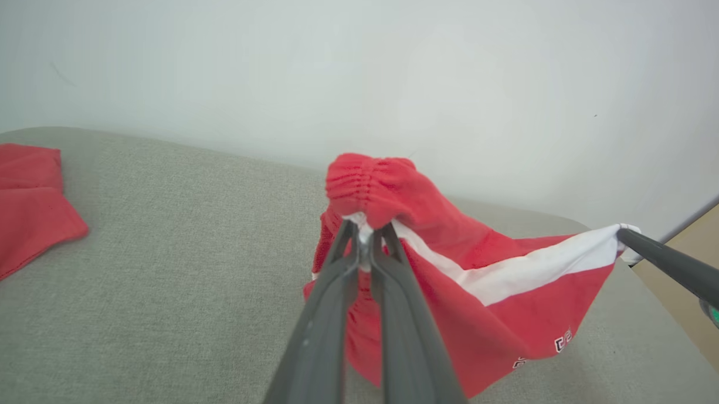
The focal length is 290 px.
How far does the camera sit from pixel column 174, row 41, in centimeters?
38.8 cm

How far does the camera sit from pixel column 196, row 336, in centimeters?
20.4 cm

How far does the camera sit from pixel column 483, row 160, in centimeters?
61.9 cm

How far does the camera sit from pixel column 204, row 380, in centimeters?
18.7 cm

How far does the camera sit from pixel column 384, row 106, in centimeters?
50.1 cm

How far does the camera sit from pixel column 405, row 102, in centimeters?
50.4 cm

